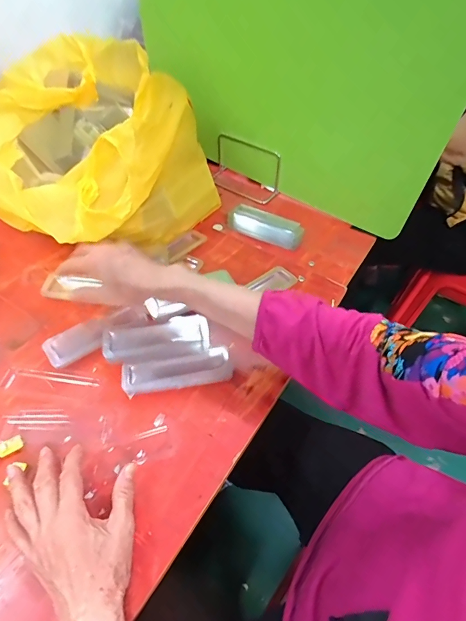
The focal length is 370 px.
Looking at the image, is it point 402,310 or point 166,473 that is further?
point 402,310

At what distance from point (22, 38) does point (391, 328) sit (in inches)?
56.13

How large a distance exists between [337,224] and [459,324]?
40.74 inches

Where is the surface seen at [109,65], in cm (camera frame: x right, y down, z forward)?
(-20.2, -40.0, 61.6)

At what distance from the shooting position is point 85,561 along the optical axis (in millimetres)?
311

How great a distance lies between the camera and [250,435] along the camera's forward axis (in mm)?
443

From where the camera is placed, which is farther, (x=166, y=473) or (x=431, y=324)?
(x=431, y=324)

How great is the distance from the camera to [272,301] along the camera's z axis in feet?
1.376

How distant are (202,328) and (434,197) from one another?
76.3 cm

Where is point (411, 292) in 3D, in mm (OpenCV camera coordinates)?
(518, -51, 1084)

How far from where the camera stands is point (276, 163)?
29.09 inches

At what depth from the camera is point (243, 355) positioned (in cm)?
51.1

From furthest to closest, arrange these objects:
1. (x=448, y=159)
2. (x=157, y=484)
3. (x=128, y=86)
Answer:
(x=448, y=159)
(x=128, y=86)
(x=157, y=484)

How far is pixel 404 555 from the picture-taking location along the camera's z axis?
13.79 inches

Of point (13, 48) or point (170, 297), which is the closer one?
point (170, 297)

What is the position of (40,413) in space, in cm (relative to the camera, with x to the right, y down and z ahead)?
(-23.6, 12.6, 44.3)

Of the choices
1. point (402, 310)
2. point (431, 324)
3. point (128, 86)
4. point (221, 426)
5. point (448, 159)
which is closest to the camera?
point (221, 426)

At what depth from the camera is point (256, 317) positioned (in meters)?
0.424

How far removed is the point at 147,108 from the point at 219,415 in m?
0.448

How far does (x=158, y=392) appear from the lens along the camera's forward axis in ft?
1.535

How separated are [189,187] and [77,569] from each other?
56.7 centimetres

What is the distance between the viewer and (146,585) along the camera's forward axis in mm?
339

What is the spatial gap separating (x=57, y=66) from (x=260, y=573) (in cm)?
112.5
